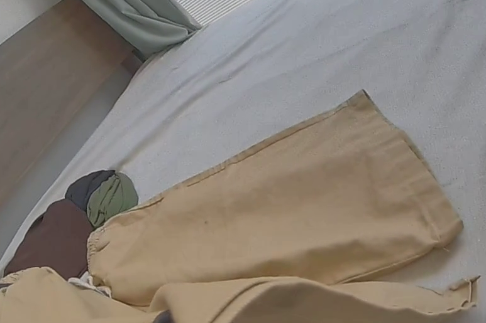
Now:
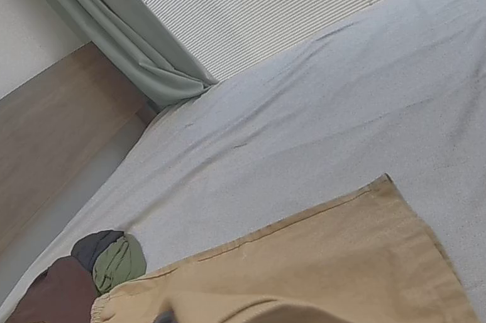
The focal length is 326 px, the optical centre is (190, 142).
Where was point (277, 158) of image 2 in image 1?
[260, 87]
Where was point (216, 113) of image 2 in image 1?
[201, 54]
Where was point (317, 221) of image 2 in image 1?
[298, 137]
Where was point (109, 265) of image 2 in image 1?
[102, 201]
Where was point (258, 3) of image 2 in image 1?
out of view
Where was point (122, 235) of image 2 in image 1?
[114, 173]
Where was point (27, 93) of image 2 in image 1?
[12, 48]
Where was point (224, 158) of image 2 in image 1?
[209, 93]
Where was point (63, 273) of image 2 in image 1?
[59, 215]
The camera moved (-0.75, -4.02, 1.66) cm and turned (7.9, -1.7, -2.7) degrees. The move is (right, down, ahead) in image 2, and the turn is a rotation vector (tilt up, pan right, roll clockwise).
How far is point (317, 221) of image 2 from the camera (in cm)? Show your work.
Same point in image 1: (298, 137)
Lens distortion: too large to triangulate
Depth by eye ~ 36.6 cm
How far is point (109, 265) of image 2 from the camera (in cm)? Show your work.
Same point in image 1: (102, 201)
Lens distortion: too large to triangulate
Depth by eye ~ 57.0 cm
